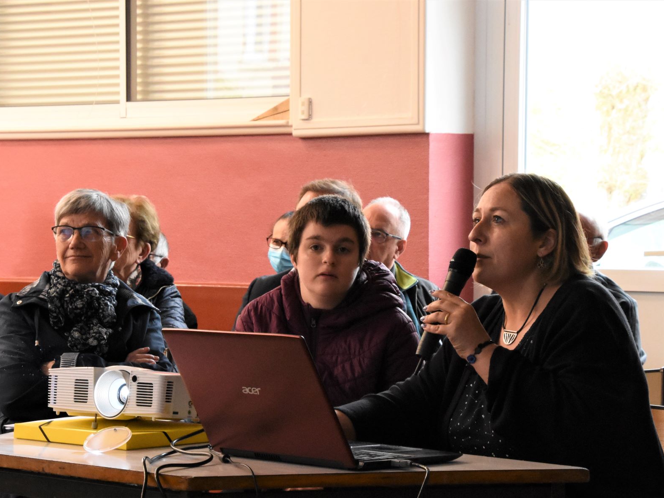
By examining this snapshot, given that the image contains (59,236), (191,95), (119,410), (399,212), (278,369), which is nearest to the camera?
(278,369)

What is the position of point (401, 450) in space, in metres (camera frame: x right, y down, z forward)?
(0.13, 0.39, 3.13)

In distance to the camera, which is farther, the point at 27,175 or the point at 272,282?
the point at 27,175

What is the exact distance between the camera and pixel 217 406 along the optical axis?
299 centimetres

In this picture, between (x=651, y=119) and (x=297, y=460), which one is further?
(x=651, y=119)

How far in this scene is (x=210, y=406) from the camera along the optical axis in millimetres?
3017

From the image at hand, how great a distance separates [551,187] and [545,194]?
0.13ft

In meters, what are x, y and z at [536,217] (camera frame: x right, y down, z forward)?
(0.48, -0.07, 3.85)

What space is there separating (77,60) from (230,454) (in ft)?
21.0

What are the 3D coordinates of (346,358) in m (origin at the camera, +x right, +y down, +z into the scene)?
(0.04, 0.30, 4.53)

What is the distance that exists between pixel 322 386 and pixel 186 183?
227 inches

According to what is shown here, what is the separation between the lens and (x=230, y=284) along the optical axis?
26.8 feet

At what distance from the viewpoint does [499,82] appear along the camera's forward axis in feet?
25.6

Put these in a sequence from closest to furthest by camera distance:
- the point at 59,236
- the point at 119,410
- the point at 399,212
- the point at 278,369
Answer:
the point at 278,369 < the point at 119,410 < the point at 59,236 < the point at 399,212

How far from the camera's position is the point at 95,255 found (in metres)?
5.45

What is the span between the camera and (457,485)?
9.27 ft

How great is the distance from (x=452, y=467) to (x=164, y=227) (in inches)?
225

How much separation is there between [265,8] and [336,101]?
0.96m

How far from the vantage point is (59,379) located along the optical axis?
346 centimetres

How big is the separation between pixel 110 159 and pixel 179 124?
536mm

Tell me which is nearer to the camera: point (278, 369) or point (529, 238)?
point (278, 369)

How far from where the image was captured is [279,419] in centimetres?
284

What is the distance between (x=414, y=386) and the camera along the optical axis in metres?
4.00
